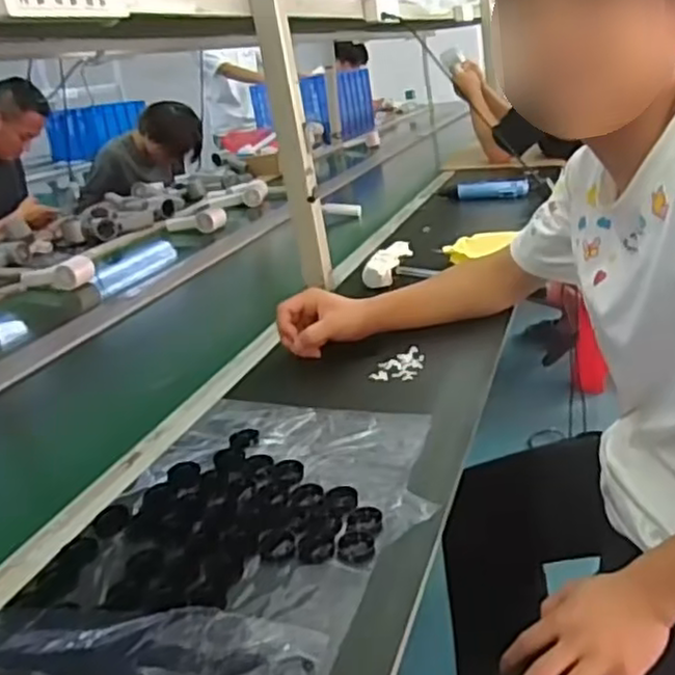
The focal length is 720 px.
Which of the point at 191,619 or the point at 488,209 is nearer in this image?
the point at 191,619

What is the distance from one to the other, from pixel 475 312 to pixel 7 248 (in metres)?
1.154

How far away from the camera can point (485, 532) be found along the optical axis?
3.645ft

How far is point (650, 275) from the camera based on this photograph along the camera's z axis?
68.7cm

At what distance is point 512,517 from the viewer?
43.12 inches

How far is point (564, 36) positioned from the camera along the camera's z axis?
607 millimetres

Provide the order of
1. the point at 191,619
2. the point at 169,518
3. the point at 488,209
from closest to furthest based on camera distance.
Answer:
the point at 191,619, the point at 169,518, the point at 488,209

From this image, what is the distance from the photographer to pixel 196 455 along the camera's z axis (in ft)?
2.358

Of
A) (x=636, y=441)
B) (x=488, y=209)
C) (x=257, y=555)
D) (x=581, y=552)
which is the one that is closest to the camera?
(x=257, y=555)

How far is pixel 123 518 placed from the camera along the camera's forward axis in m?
0.651

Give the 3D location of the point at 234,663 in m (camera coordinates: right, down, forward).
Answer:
(-0.066, 0.209, 0.499)

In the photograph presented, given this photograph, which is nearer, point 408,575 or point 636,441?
point 408,575

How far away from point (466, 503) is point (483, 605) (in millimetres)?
146

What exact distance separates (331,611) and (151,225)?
4.880 ft

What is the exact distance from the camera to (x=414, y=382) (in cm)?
83.8

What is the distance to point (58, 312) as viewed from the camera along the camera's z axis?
140.9 centimetres

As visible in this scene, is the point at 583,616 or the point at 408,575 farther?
the point at 583,616

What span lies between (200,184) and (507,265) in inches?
60.30

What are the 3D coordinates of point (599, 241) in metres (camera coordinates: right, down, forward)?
(0.309, -0.113, 0.821)

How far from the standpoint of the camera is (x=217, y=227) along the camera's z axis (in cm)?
175.9

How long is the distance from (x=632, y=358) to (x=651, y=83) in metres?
0.302

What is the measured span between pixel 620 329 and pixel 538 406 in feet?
5.170

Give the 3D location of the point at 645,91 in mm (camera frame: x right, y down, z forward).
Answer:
(276, -220, 610)
